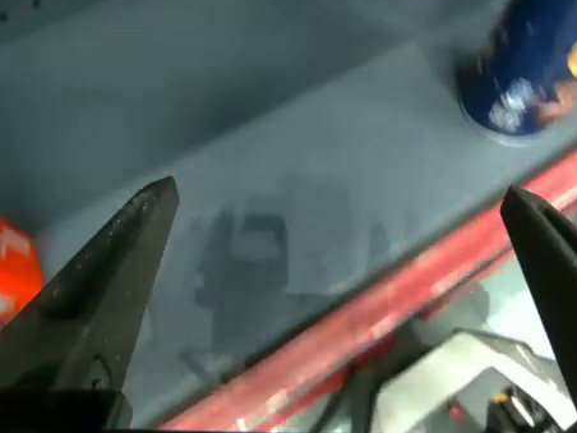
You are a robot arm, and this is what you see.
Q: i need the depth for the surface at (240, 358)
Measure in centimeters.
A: 22.6
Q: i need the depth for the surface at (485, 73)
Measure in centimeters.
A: 24.7
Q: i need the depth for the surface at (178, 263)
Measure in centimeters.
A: 24.8
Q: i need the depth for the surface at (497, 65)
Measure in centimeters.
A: 23.5
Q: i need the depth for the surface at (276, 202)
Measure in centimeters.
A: 26.1
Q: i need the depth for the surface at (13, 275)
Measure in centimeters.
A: 21.7
